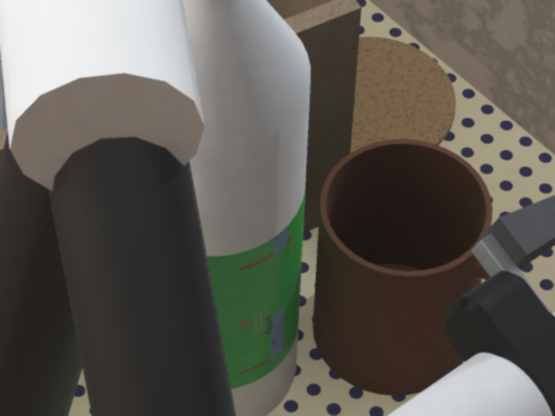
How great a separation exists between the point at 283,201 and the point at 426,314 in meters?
0.127

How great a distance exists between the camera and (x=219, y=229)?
89.8 cm

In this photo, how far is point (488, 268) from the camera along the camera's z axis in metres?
0.746

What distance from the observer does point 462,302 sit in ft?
2.375

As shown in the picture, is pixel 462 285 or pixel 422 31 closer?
pixel 462 285

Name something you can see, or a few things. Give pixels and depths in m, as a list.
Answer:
- mug [395, 230]: 1.074 m

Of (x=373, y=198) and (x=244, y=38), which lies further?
(x=373, y=198)

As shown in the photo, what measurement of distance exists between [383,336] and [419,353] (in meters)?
0.024

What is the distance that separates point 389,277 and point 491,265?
22.7 cm

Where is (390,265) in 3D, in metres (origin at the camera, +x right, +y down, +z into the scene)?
(0.062, 0.032, 1.098)

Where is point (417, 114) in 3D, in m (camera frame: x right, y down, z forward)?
(0.081, -0.054, 1.164)

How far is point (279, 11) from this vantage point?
1.064 m

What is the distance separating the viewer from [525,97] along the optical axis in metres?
1.423

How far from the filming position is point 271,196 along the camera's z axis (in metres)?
0.894

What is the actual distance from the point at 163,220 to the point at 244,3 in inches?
8.85

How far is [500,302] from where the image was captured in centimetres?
71.9

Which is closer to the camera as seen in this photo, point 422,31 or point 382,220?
point 382,220

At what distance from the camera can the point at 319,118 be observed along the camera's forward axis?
1041 millimetres
